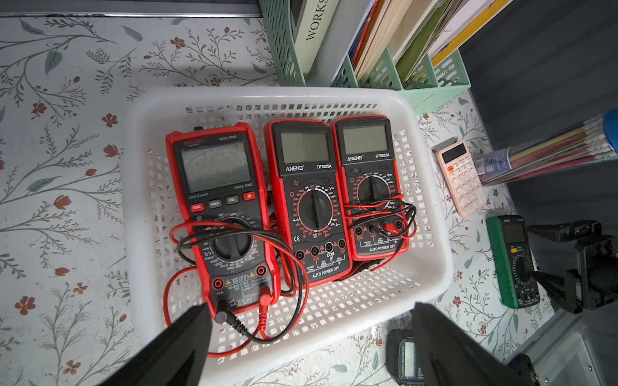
What move in the plane perpendicular to the gripper's axis makes the tool tip face the red-and-black multimeter at column 299, row 141 head-on? Round it. Say it as you would aloud. Answer: Zero inches left, one inch up
Report fingertip-to-white perforated plastic basket at column 348, row 304 range. Round it. Say it as you would aloud. Answer: Seven inches
how much do we shift the wrist sideways to center the fingers on the red meter at column 365, row 153
Round it. Say it as you would aloud. Answer: Three inches right
how far do I still have to push forward to be even with the red-and-black multimeter at column 299, row 141
Round it. Say it as you would aloud. Answer: Eight inches
